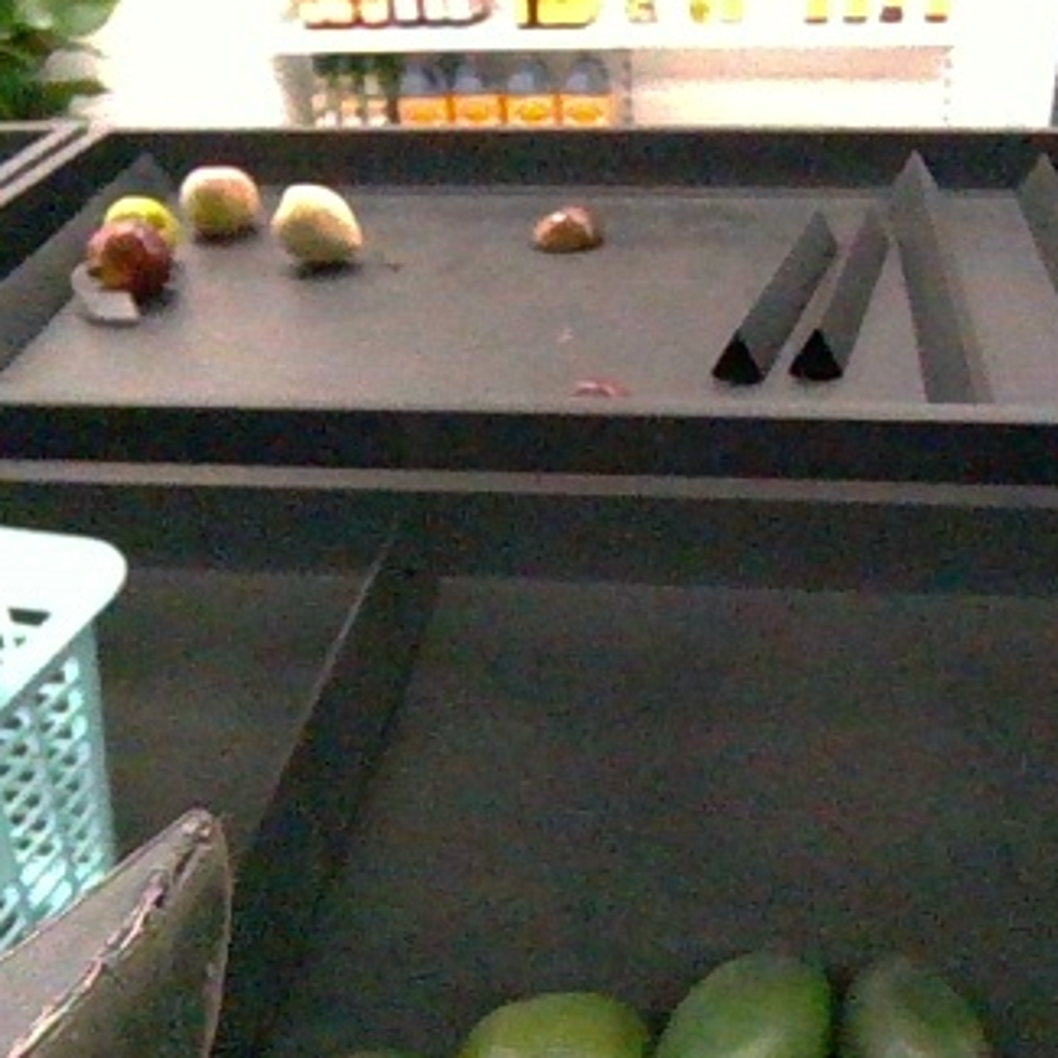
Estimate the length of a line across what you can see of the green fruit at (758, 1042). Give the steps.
Actual span ≈ 6.8 cm
Edge pixels: (662, 1037), (828, 1047)
Span in the image = sqrt((828 - 662)^2 + (1047 - 1037)^2) = 166 px
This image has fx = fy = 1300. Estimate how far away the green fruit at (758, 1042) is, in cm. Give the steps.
Depth = focal length * actual span / span in the image = 1300 * 6.8 / 166 = 53.3 cm
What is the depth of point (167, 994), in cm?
8.7
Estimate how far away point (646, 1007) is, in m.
0.564
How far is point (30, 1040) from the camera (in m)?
0.073
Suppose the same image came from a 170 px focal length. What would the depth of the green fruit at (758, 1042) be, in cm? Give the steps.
Depth = focal length * actual span / span in the image = 170 * 6.8 / 166 = 7.0 cm
